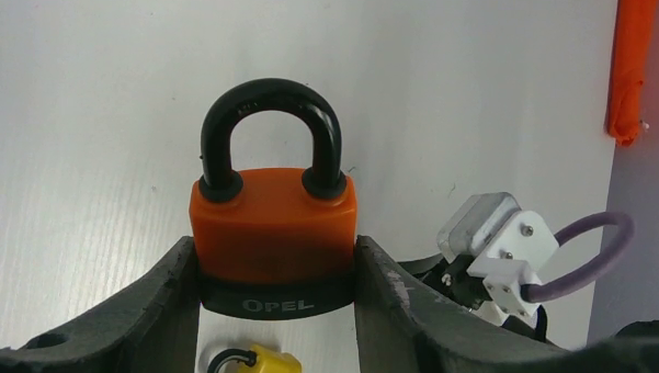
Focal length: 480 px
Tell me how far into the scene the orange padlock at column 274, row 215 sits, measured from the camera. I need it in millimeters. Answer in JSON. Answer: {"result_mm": 116}
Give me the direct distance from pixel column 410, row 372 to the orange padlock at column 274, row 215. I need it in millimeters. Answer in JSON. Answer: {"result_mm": 52}
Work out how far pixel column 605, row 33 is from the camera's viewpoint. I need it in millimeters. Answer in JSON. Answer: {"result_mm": 685}
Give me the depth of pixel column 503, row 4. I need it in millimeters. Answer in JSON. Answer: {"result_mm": 520}
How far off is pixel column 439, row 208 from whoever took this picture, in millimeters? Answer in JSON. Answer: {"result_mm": 473}
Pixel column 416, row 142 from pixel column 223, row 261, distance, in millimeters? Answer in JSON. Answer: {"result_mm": 346}
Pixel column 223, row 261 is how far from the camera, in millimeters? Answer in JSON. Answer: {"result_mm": 121}
